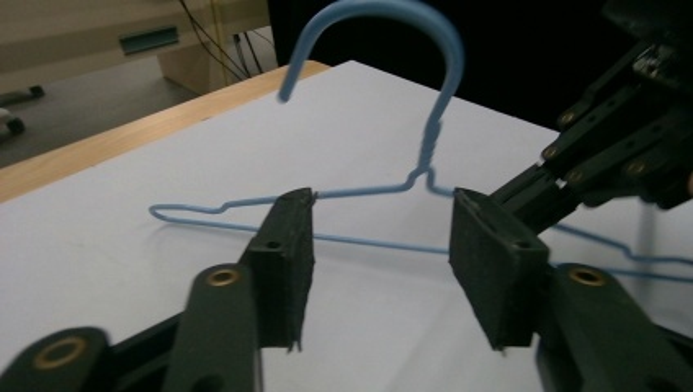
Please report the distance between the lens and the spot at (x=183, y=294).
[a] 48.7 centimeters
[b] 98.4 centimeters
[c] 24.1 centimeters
c

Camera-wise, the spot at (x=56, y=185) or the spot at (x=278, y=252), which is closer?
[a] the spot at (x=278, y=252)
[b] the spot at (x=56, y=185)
a

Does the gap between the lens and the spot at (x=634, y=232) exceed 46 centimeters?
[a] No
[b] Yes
a

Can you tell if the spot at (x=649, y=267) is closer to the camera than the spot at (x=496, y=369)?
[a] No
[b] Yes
a

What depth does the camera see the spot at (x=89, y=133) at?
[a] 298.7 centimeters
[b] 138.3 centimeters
b

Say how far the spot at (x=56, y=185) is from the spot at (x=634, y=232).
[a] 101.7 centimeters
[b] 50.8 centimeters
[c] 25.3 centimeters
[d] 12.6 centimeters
b

